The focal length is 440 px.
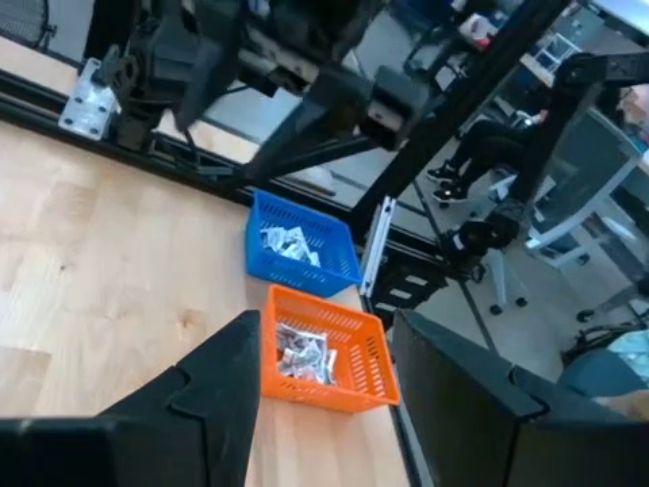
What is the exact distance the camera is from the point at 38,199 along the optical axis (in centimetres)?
43.5

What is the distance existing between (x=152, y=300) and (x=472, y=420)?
418 millimetres

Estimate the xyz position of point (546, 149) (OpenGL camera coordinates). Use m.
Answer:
(0.346, 0.147, -0.718)

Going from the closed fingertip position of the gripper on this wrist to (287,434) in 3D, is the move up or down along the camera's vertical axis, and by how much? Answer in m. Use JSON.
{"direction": "down", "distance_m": 0.167}

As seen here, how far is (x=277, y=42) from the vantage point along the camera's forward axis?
285mm

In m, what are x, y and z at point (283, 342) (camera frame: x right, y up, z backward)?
(-0.045, -0.106, -0.465)

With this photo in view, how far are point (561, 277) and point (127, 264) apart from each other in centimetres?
384.3

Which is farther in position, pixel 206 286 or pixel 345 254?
pixel 345 254

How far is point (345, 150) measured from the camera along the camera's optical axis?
1.946 feet

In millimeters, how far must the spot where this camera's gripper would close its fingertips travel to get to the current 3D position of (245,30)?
243

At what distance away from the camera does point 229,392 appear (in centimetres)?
7.0

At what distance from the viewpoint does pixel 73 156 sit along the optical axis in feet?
1.656

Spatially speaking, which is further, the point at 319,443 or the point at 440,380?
the point at 319,443

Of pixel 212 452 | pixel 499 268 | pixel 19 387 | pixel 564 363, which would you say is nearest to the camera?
pixel 212 452

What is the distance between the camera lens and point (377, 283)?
0.797 meters

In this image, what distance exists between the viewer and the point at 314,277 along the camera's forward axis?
0.549 metres

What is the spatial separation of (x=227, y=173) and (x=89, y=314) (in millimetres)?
285

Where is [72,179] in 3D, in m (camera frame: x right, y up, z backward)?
(-0.291, 0.074, -0.480)

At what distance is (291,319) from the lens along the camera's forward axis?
0.495m

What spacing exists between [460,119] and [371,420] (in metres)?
0.389

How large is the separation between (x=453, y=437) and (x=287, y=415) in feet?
1.286

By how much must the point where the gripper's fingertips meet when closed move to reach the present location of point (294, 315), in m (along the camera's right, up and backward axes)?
(-0.035, -0.062, -0.384)

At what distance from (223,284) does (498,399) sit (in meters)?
0.466

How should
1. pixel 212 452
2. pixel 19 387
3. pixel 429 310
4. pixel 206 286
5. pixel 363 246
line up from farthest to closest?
pixel 429 310 > pixel 363 246 > pixel 206 286 > pixel 19 387 > pixel 212 452

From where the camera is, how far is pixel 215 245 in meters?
0.543

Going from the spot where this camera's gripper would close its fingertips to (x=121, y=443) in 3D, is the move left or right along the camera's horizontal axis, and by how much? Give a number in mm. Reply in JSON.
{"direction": "left", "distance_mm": 17}

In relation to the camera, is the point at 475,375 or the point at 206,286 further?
the point at 206,286
